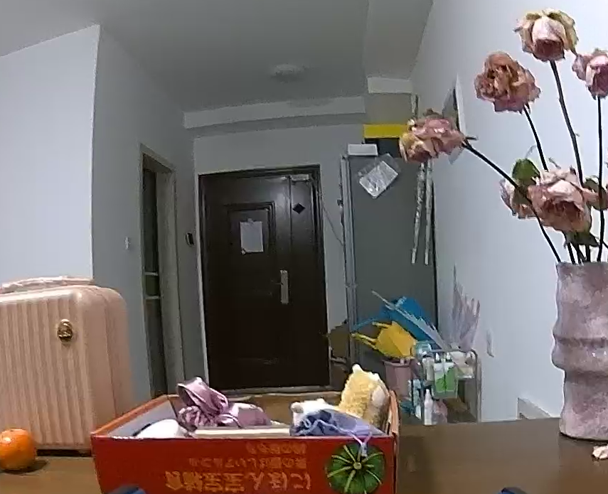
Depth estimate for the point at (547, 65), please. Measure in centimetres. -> 124.1 centimetres
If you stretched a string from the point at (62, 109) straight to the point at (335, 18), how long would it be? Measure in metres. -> 1.770 metres
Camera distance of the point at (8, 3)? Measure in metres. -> 2.470 metres
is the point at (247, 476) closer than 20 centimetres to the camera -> nope
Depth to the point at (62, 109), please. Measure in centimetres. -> 295.7 centimetres
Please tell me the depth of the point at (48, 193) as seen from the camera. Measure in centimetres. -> 291.8 centimetres
